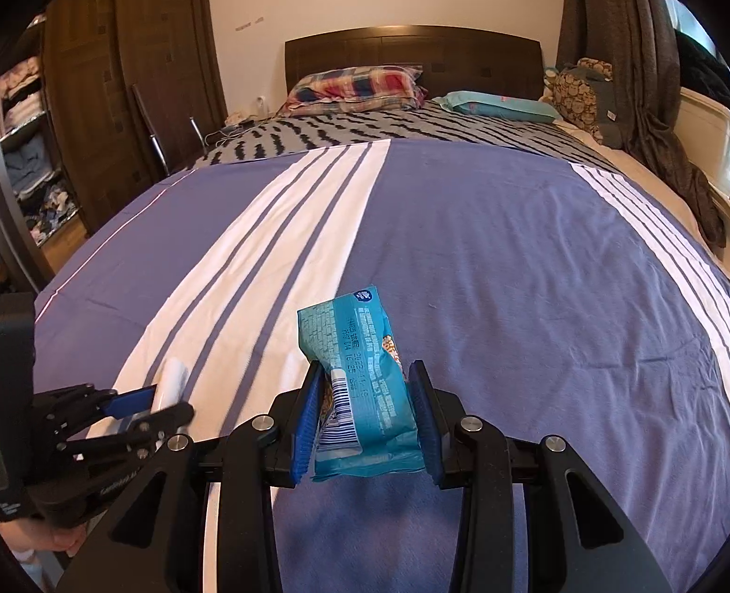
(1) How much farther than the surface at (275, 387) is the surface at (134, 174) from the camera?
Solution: 87 cm
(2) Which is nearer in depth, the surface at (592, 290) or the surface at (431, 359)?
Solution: The surface at (431, 359)
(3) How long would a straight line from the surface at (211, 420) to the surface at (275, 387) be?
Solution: 5 cm
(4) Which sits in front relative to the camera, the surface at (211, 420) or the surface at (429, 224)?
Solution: The surface at (211, 420)
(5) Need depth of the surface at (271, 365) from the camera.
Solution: 20 cm
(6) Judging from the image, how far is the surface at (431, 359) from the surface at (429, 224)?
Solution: 18 cm
